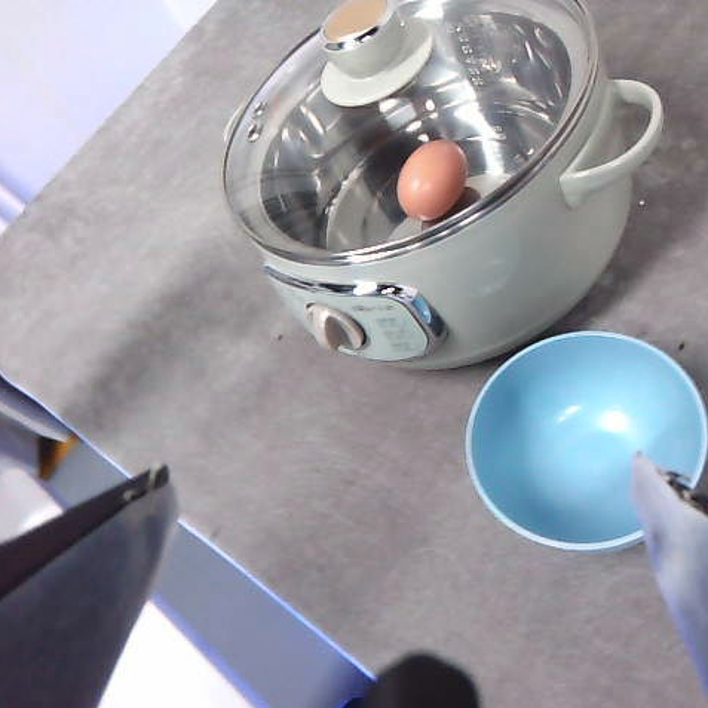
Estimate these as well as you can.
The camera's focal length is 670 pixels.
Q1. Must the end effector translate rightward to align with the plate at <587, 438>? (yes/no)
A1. yes

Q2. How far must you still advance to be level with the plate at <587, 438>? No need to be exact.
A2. approx. 22 cm

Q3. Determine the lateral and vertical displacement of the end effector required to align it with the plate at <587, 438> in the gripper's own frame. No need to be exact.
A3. 10 cm to the right, 11 cm down

